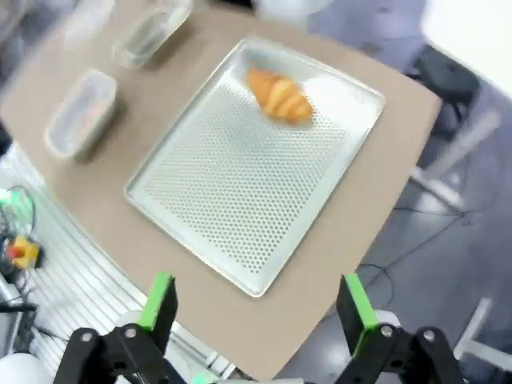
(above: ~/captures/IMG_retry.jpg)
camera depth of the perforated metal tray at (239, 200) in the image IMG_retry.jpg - 46.8cm
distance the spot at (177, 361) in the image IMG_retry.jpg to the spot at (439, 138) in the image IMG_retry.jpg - 150.2cm
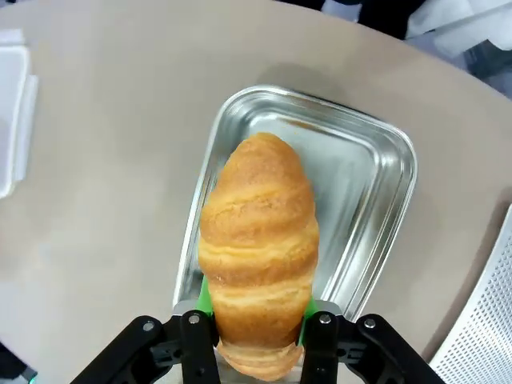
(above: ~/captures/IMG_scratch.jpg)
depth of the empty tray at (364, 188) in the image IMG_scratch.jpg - 21.0cm
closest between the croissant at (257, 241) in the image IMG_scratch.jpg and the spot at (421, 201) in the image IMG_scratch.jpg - The croissant at (257, 241) in the image IMG_scratch.jpg
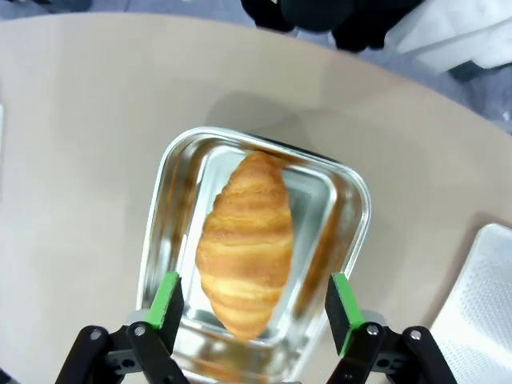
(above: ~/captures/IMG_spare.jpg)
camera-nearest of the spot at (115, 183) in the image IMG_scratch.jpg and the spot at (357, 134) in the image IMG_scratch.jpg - The spot at (357, 134) in the image IMG_scratch.jpg
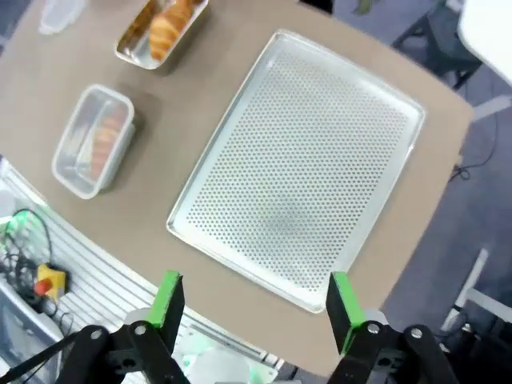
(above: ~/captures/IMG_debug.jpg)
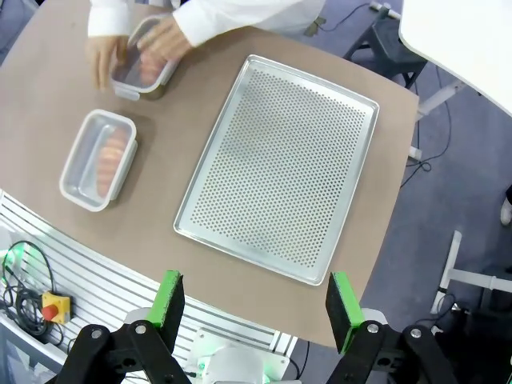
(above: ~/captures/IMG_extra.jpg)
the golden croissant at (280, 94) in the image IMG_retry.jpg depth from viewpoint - 45.3cm
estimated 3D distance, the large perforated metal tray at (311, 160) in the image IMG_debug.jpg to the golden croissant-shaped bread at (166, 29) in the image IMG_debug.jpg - 35.3cm
